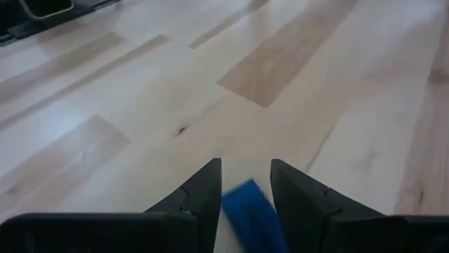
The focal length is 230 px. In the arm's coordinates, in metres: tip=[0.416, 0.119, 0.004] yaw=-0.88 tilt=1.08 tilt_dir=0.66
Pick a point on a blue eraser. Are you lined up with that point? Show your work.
Blue eraser: at (249, 210)
Going straight down, the gripper lands at: (243, 182)
Gap right in the image ≈ 0.002 m
Gap up in the image ≈ -0.015 m
Image right, in the arm's axes = (cos(yaw), sin(yaw)) = (cos(-0.88), sin(-0.88)) = (0.637, -0.771)
Image up, in the arm's axes = (-sin(yaw), cos(yaw)) = (0.771, 0.637)
Move = gap right · image right + gap up · image up = 0.002 · (0.637, -0.771) + (-0.015) · (0.771, 0.637) = (-0.010, -0.011) m
New position = tip + move = (0.416, 0.119) + (-0.010, -0.011) = (0.406, 0.108) m
Length of the move = √((-0.010)² + (-0.011)²) = 0.015 m
Lined up (within 0.02 m)? 0.015 < 0.02, so yes
